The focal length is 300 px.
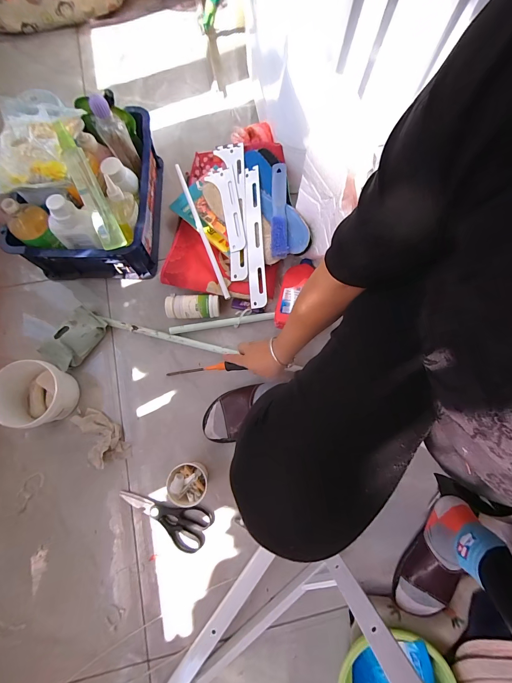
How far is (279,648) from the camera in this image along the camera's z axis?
1.836 ft

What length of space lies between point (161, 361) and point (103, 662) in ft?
1.828

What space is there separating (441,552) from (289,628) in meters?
0.320

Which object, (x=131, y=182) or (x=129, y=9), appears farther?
(x=129, y=9)

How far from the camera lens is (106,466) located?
0.617m

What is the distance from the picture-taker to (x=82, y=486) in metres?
0.608

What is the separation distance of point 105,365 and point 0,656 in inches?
21.54

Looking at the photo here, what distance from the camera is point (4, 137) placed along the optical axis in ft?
1.748

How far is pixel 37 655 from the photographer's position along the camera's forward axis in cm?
54.0

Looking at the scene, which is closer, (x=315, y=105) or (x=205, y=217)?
(x=315, y=105)

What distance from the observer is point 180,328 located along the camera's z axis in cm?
67.9

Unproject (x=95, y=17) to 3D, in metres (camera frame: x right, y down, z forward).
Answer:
(-0.484, -0.978, 0.900)

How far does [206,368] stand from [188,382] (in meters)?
0.054

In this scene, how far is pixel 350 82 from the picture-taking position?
1.760ft

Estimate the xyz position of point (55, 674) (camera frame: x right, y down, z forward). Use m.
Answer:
(-0.361, 0.599, 0.536)

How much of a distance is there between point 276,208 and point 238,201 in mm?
98

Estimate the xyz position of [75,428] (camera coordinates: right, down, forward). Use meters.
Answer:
(-0.371, 0.179, 0.611)

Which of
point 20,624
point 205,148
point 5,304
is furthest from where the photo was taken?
point 205,148

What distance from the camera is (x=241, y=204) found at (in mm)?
688

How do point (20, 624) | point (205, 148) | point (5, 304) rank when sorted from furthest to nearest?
point (205, 148) → point (5, 304) → point (20, 624)

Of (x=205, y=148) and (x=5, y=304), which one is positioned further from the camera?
(x=205, y=148)

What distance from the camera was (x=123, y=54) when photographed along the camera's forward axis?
34.97 inches

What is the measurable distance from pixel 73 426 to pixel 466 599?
2.717 feet
